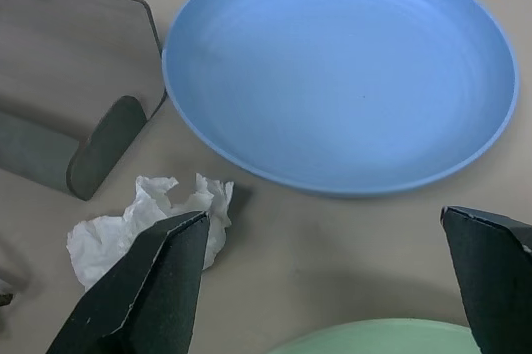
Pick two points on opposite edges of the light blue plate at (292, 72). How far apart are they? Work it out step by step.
Physical size ≈ 18.2 cm
Endpoints: (164, 72), (517, 72)
Size in the image = 517 − 164 = 353 px
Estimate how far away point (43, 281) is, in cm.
16.4
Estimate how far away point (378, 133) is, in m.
0.203
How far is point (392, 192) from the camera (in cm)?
16.6
